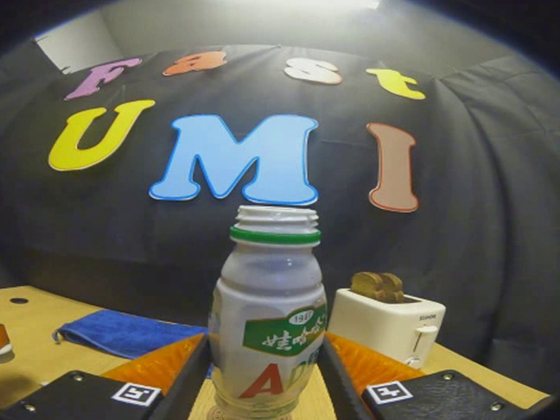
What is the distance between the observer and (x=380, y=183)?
0.539 meters

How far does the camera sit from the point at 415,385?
56mm

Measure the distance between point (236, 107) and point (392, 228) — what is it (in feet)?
1.630

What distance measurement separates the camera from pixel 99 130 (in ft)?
1.662

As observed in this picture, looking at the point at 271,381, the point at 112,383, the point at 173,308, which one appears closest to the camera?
the point at 112,383

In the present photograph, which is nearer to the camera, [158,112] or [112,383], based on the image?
[112,383]

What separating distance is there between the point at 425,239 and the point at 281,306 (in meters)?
0.568

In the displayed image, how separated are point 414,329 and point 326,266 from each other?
0.828 feet

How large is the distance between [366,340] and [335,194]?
13.39 inches

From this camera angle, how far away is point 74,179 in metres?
0.477

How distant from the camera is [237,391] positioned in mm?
93

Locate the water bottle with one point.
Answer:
(268, 330)

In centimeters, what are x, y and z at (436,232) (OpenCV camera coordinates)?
(41.9, 3.6, 52.6)

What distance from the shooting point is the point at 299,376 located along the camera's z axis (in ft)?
0.327

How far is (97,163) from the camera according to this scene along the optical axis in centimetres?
48.8

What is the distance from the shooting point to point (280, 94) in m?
0.568

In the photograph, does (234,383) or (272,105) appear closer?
(234,383)

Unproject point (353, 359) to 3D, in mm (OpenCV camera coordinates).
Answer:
(42, 82, 95)
